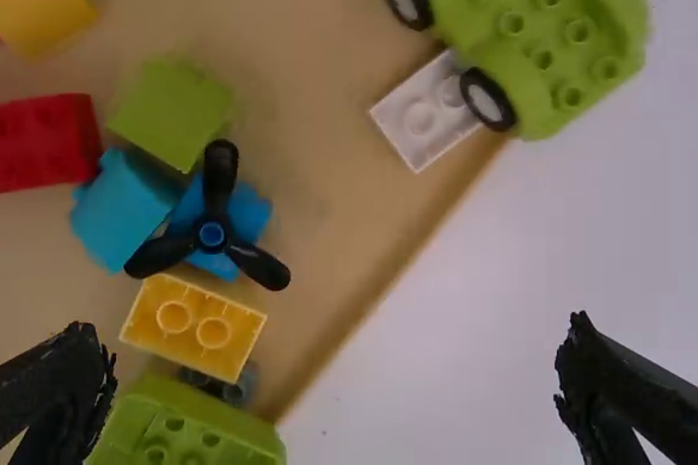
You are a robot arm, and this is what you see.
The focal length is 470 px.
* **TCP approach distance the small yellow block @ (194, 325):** 3 inches
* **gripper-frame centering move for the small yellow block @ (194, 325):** left 2 inches; down 2 inches
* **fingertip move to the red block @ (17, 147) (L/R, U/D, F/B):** left 4 inches; up 0 inches; forward 3 inches
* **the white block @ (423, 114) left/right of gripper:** right
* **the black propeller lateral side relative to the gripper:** left
